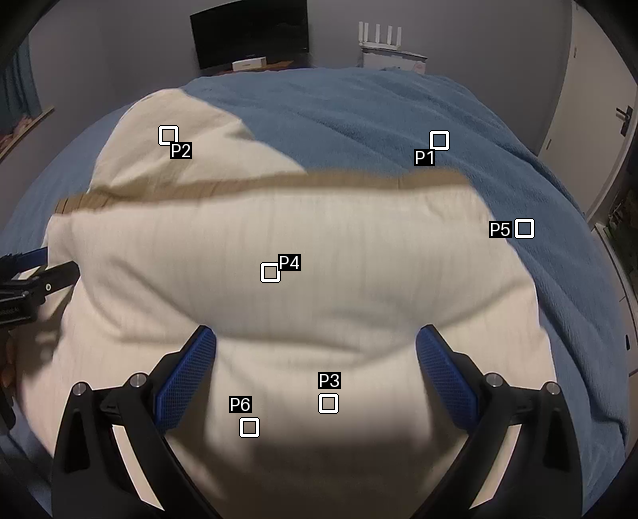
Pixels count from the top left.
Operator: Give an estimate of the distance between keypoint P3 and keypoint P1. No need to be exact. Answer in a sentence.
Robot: The distance from keypoint P3 to keypoint P1 is 37 cm.
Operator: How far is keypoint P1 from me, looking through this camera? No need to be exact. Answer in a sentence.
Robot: Relative to the camera, keypoint P1 sits at a depth of 31 cm.
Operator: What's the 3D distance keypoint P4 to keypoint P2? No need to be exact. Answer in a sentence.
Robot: A straight line from keypoint P4 to keypoint P2 would be 20 cm long.
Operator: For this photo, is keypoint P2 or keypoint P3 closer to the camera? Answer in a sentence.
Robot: Of keypoint P2 and keypoint P3, nearest the camera position is keypoint P3.
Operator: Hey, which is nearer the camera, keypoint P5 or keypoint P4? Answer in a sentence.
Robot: Of keypoint P5 and keypoint P4, the camera is closer to keypoint P4.
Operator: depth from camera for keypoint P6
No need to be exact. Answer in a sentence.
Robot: The photo places keypoint P6 at a depth of 9 cm.
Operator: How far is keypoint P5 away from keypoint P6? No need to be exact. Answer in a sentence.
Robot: The real-world distance between keypoint P5 and keypoint P6 is approximately 32 cm.
